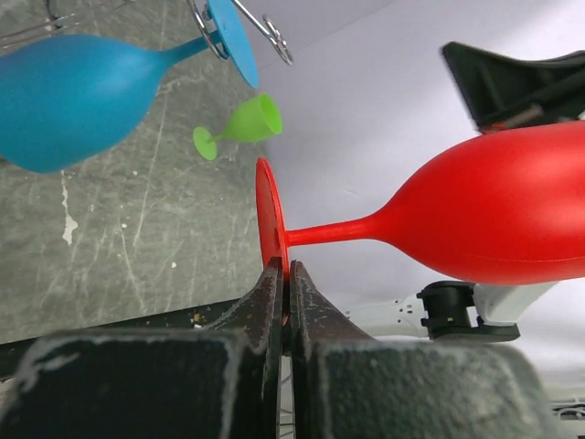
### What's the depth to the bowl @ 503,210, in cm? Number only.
15.2

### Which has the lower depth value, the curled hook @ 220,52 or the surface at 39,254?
curled hook @ 220,52

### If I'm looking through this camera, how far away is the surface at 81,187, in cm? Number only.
47.2

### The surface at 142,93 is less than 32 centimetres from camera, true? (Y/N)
Y

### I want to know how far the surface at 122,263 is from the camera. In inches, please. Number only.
19.6

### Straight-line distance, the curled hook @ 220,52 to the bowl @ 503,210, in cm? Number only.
16.8

